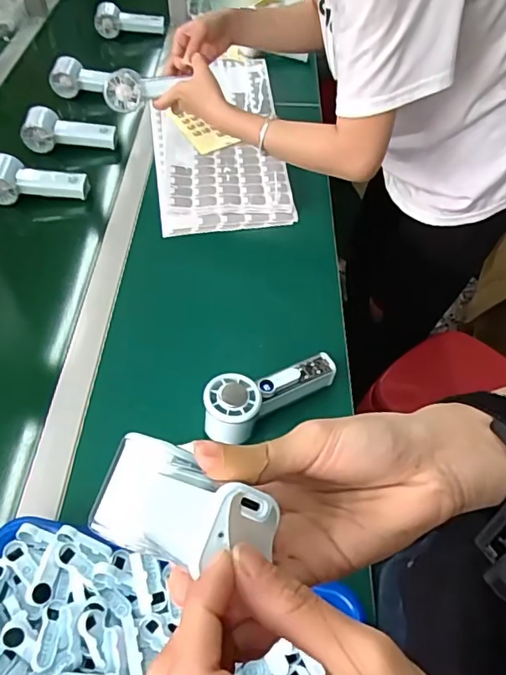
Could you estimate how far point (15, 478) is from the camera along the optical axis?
0.543 m

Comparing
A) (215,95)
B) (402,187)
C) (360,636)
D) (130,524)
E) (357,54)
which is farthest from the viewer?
(402,187)

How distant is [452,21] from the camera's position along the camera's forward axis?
0.598 metres

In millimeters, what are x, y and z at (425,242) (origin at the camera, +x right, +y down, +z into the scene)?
(335, -185, 1010)

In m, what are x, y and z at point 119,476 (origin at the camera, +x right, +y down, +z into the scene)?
(-0.076, 0.079, 0.294)

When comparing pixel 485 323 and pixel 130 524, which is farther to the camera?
pixel 485 323

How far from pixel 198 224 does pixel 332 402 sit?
351 millimetres

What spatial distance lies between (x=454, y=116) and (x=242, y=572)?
0.770 meters

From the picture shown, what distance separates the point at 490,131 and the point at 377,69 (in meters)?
0.260

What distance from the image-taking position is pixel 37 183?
31.71 inches

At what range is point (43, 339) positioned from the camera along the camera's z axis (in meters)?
1.528

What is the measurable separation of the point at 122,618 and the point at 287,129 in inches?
23.84

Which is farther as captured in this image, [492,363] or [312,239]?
[492,363]

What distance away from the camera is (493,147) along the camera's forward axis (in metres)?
0.778

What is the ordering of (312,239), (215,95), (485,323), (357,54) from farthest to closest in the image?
(485,323)
(312,239)
(215,95)
(357,54)

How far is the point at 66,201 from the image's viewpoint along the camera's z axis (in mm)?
820

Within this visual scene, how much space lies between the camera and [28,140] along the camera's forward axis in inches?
35.19

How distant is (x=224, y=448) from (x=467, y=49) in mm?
672

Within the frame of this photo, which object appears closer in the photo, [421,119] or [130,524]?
[130,524]

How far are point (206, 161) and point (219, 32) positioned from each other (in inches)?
7.44

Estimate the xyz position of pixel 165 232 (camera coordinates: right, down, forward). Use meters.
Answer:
(-0.131, -0.157, 0.774)

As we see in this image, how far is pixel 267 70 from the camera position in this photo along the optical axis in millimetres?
1073

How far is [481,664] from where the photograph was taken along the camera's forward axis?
12.01 inches
